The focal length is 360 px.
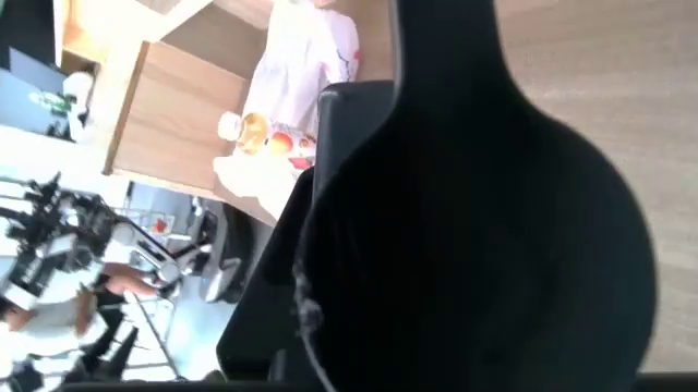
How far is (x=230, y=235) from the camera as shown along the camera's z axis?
201.9 cm

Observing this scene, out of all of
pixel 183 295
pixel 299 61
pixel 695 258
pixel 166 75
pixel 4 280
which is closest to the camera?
pixel 695 258

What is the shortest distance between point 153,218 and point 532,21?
340.6 centimetres

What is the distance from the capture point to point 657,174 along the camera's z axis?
11.81 inches

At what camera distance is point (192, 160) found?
955 millimetres

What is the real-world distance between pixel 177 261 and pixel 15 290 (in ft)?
2.361

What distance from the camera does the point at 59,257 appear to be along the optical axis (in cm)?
156.6

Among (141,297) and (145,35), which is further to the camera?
(141,297)

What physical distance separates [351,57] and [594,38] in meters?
0.350

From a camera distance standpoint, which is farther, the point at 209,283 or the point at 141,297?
the point at 141,297

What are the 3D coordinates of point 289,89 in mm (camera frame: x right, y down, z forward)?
(-119, -206, 708)

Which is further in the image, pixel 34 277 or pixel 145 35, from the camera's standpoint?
pixel 34 277

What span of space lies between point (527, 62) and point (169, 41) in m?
0.817

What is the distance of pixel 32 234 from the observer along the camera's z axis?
1.509 metres

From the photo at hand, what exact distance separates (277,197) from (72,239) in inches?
59.93

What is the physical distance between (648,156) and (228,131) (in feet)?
1.673

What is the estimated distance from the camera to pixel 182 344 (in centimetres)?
263.2

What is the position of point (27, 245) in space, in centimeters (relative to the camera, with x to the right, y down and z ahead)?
(-134.9, 22.3, 147.0)

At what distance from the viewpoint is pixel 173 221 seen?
10.310 ft

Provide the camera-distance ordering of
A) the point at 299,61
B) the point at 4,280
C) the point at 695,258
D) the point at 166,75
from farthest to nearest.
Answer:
1. the point at 4,280
2. the point at 166,75
3. the point at 299,61
4. the point at 695,258

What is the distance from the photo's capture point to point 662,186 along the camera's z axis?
29.6 centimetres

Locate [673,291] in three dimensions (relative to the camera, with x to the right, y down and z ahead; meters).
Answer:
(0.254, 0.078, 0.276)

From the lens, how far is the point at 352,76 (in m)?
0.598
